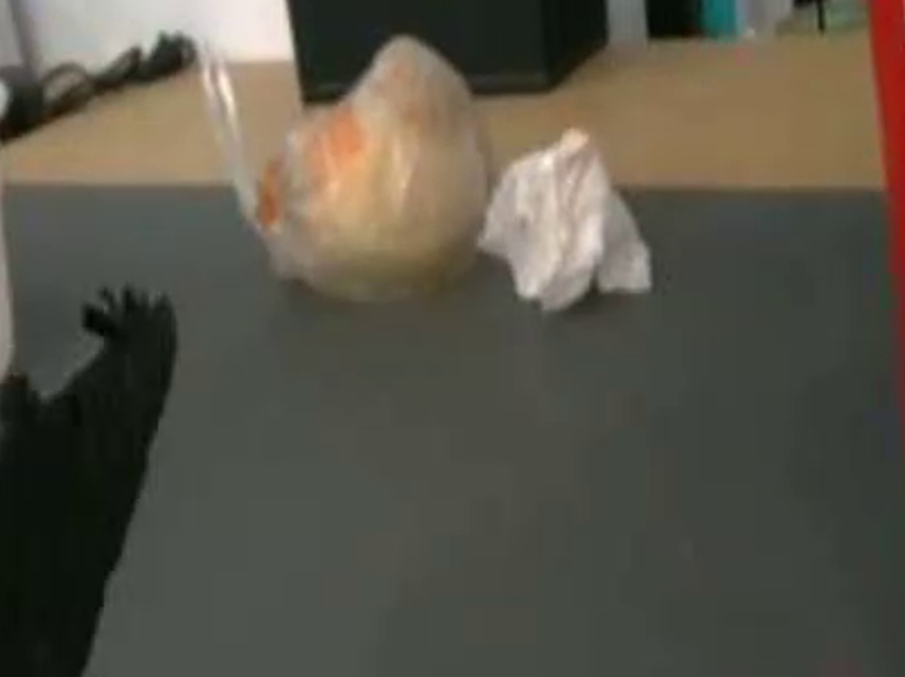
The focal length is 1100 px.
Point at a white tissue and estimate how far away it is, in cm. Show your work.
Pixel: (563, 231)
Edges: (508, 263), (624, 203)
Apparent span = √((624 - 508)² + (263 - 203)²) = 131 px
True span ≈ 5.3 cm
Depth = focal length × true span / apparent span = 1100 × 5.3 / 131 = 44.5 cm
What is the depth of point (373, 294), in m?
0.485
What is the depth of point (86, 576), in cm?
10.1
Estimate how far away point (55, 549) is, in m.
0.095
